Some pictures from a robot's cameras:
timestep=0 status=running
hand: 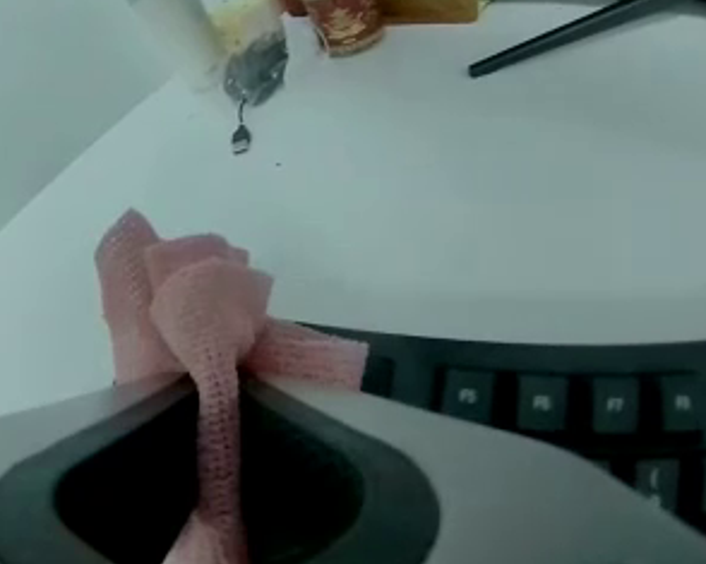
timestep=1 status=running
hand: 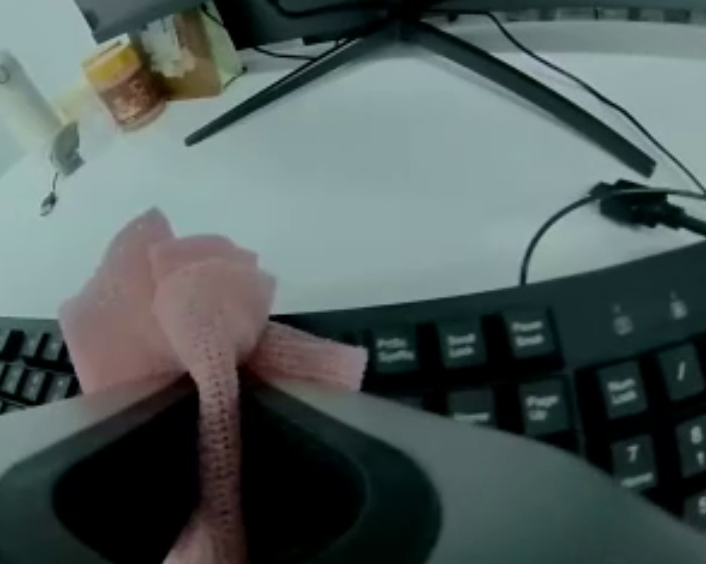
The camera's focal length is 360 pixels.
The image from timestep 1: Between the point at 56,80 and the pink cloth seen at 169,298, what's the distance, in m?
0.952 m
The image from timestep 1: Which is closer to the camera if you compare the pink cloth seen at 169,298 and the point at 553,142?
the pink cloth seen at 169,298
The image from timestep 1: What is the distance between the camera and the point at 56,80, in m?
0.591 m
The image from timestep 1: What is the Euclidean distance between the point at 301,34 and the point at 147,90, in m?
0.184 m
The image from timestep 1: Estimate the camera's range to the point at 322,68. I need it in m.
0.267 m
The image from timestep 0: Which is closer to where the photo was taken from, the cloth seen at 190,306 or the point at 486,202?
the cloth seen at 190,306
